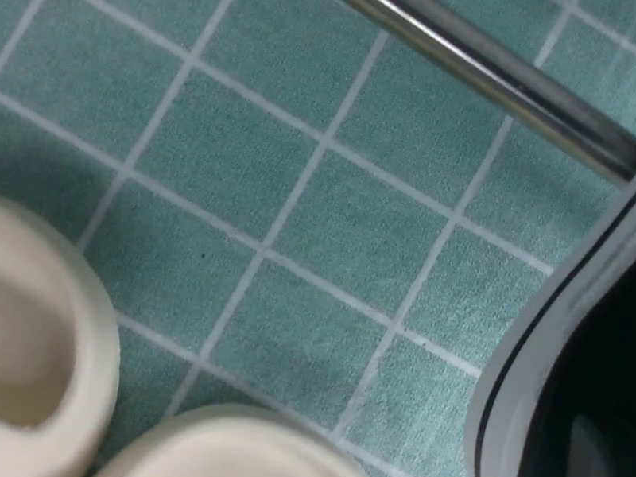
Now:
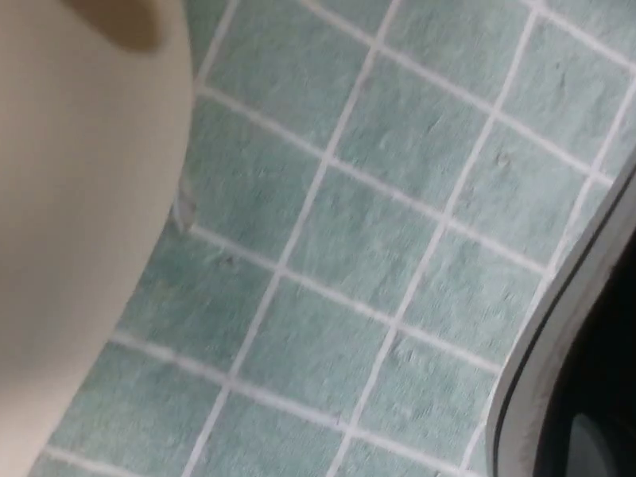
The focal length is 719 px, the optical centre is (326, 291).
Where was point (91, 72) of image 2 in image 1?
out of view
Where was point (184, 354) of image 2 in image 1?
out of view
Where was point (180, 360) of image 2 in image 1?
out of view
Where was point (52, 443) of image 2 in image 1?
out of view
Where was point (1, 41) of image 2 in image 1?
out of view
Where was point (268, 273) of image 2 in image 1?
out of view
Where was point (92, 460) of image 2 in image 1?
out of view
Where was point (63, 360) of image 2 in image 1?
out of view
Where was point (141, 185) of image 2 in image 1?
out of view
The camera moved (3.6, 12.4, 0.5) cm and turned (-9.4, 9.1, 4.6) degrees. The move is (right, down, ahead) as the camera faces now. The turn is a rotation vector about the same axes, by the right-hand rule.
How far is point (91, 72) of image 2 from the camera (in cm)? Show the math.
Same point in image 1: out of view, so can't triangulate
Depth by eye ≈ 18.4 cm
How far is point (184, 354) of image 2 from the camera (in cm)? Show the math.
Same point in image 1: out of view, so can't triangulate
Depth by eye ≈ 24.5 cm
